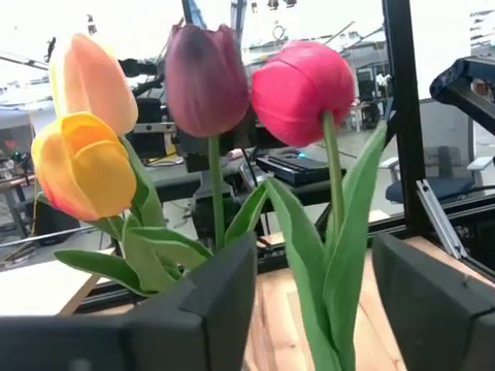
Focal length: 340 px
(1) What's the approach distance from the fingertips to the red tulip? Report lengths in cm. Leave out the unit.
Solution: 3.2
(2) Measure the sideways offset of the red tulip from the jaws. Report lengths in cm.
Solution: left: 0.4
(3) In the image seen by the wrist camera, must the arm shift upward or downward to aim at the red tulip?
Solution: up
